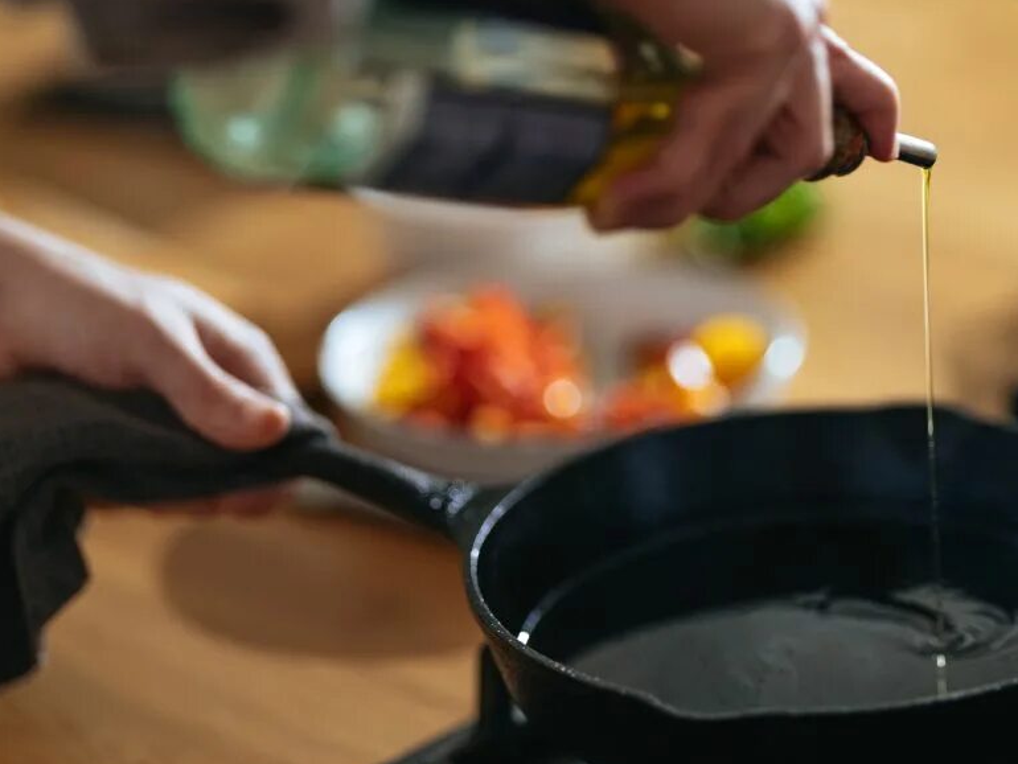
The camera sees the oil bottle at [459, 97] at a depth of 3.9 feet.
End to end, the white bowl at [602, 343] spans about 0.7 feet.
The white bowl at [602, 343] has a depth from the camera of 4.8 feet.
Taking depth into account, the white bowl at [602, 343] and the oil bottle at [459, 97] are 1.0 feet apart.
